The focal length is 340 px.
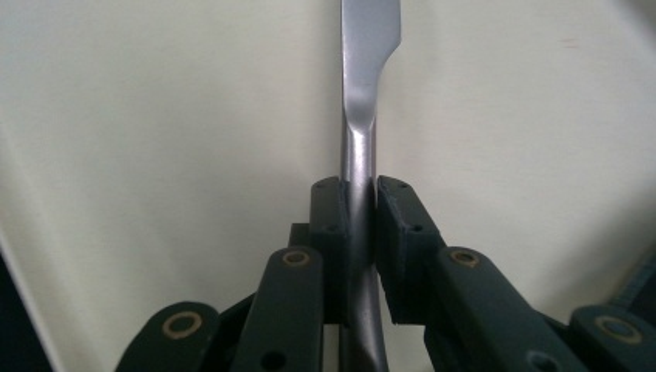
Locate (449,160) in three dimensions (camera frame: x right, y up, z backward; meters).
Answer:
(0.051, 0.010, -0.139)

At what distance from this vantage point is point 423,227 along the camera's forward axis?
2.93 inches

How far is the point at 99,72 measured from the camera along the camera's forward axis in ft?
0.51

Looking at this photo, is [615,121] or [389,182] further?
[615,121]

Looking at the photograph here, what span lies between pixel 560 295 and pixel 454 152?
68 mm

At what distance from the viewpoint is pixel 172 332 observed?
5.3cm

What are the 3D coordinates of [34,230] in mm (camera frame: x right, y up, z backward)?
(-131, -20, -150)

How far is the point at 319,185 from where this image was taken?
3.77 inches

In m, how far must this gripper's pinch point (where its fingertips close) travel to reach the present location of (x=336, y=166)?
0.03

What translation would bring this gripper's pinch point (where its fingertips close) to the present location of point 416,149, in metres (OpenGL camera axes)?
(0.029, 0.022, -0.028)

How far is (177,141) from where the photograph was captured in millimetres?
150

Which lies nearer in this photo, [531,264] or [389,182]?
[389,182]

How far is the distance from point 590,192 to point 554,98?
41 mm

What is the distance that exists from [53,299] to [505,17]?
231mm

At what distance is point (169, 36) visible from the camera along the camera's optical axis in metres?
0.16

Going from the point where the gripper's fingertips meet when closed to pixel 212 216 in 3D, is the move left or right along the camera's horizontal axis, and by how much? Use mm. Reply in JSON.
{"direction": "left", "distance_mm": 58}

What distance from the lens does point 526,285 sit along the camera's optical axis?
131mm

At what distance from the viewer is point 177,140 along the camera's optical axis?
0.15m

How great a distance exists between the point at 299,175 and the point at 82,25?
0.13 m

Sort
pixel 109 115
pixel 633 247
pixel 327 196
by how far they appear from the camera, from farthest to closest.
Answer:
pixel 109 115, pixel 633 247, pixel 327 196

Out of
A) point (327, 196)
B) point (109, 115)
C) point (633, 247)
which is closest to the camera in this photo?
point (327, 196)

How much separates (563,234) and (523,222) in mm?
16

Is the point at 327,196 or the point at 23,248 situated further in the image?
the point at 23,248

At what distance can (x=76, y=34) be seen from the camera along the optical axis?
160mm

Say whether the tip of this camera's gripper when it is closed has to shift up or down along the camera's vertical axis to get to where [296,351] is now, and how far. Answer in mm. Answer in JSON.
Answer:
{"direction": "down", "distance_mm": 17}

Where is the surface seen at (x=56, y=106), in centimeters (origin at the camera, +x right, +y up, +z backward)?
(-12.7, 3.7, -15.7)

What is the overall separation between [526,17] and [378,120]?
77 millimetres
